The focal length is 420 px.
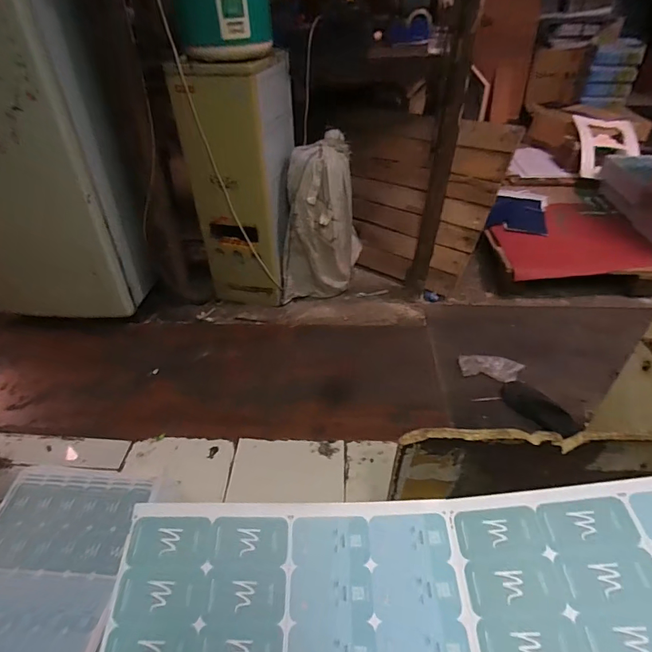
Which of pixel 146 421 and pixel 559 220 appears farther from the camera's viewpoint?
pixel 559 220

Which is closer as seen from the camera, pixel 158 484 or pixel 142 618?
pixel 142 618

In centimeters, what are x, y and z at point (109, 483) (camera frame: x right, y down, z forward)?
(-53.2, 38.7, 102.9)

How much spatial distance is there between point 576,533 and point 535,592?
8.3cm

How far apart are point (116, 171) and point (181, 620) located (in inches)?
51.91

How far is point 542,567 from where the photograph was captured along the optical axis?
0.457 metres

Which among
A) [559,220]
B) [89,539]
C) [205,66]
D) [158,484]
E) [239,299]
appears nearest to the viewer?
[89,539]

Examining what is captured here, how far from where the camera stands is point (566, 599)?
0.432 meters

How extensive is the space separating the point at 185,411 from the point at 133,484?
0.974 ft

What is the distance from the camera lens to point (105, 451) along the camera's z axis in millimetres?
1186

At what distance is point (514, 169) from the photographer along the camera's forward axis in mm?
2455

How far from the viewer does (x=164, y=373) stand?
1382mm

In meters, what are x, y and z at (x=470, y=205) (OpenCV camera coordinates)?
(0.550, -0.459, 1.592)

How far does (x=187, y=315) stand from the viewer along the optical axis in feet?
5.459

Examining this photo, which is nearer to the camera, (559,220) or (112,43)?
(112,43)

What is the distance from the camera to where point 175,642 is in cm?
45.7

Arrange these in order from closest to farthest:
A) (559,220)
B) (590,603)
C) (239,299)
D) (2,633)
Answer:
1. (590,603)
2. (2,633)
3. (239,299)
4. (559,220)

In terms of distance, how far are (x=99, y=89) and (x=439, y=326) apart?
4.467 ft

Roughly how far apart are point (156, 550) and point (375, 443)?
0.753 metres

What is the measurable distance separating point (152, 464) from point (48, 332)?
0.790 m

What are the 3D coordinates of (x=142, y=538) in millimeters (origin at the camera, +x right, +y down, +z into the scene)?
(-222, 258, 507)

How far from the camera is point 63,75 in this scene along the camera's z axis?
113.3cm

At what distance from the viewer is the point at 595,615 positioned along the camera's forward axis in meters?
0.417
